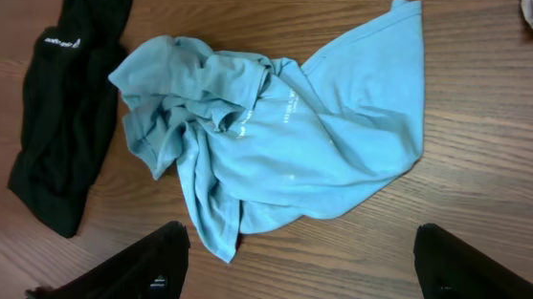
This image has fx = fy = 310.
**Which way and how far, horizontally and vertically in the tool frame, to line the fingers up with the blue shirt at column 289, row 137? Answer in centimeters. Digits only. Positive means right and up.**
(-1.4, -8.1)

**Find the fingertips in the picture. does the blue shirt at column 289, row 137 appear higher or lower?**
higher

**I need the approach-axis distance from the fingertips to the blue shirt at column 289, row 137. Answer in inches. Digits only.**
9.1

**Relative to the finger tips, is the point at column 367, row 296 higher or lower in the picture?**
lower

